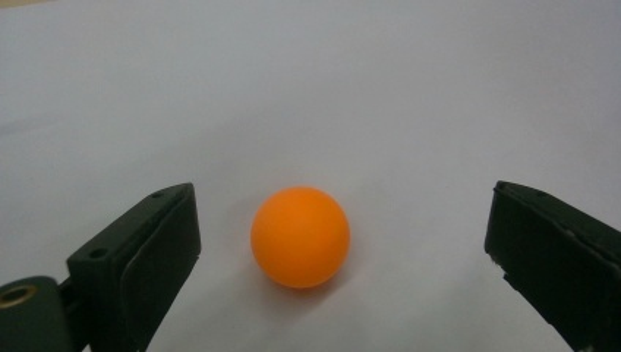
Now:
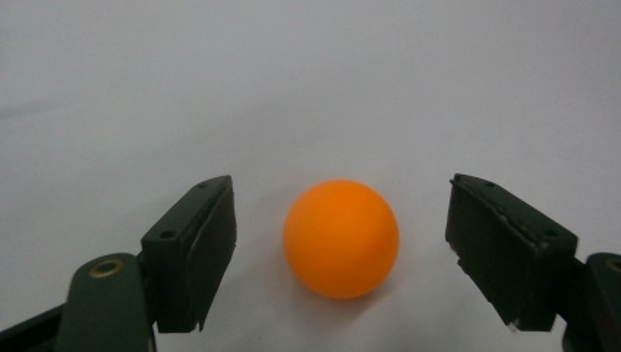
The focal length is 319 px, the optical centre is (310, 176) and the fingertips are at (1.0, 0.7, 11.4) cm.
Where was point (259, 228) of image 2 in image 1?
[231, 232]
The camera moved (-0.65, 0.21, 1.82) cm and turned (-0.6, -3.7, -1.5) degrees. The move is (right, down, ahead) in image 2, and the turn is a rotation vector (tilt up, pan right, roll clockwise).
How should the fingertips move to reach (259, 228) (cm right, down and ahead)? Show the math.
Match in image 1: (231, 232)
Lens distortion: small
Without the rotation = (231, 232) rotated by (0.6, 3.7, 1.5) degrees = (251, 226)
Shift in x = 251 − 259 = -8 px, too small to triangulate
Estimated depth ≈ 13.2 cm
Right of the camera = (x − centre x) × depth ÷ focal length = (259 − 310) × 13.2 ÷ 319 = -2.1 cm
Down from the camera = (y − centre y) × depth ÷ focal length = (228 − 176) × 13.2 ÷ 319 = 2.2 cm
From the fingertips = (right, down, depth) − fingertips = (-2.1, 2.2, 13.2) − (1.0, 0.7, 11.4) = (-3.1, 1.5, 1.8) cm
Between the fingers? no
